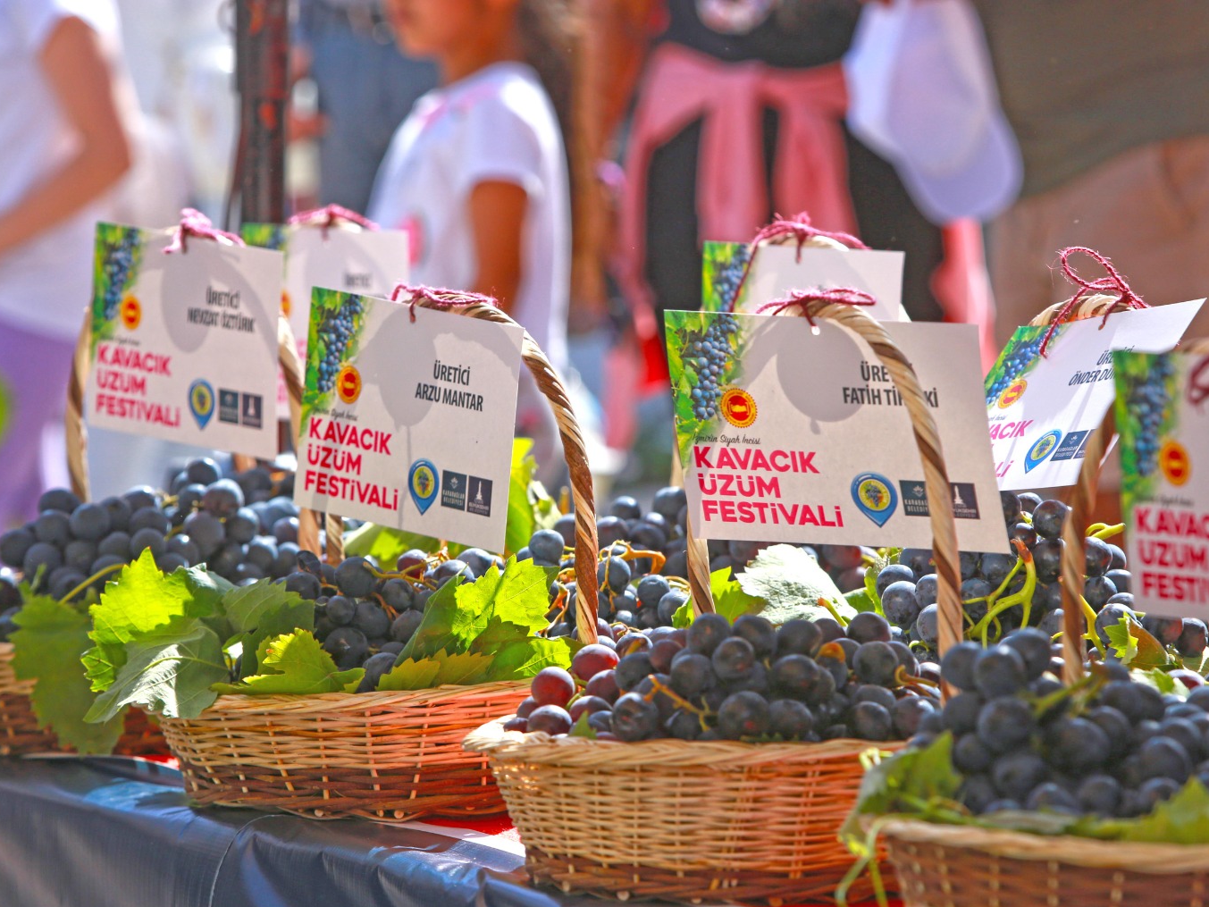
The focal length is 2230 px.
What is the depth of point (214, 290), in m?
1.379
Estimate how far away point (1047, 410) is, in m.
1.150
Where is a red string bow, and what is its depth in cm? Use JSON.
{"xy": [798, 235], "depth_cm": 136.2}
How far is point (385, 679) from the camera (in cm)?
112.9
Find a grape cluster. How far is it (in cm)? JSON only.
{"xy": [737, 685], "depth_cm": 100.1}
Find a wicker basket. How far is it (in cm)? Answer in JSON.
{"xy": [705, 781], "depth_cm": 98.9}
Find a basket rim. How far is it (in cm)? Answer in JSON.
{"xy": [650, 752], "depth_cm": 98.1}
